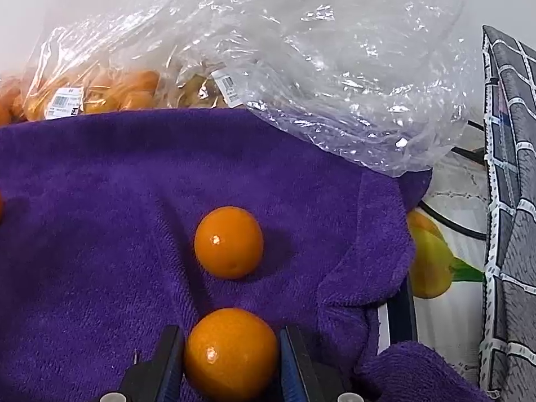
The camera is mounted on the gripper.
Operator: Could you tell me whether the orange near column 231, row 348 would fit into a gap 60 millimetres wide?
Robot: yes
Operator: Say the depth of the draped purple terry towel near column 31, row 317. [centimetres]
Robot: Estimated at 15.5 centimetres.
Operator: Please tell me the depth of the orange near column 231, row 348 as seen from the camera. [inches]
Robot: The orange near column 231, row 348 sits about 4.0 inches away.
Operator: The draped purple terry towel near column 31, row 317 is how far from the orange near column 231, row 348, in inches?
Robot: roughly 4.6 inches
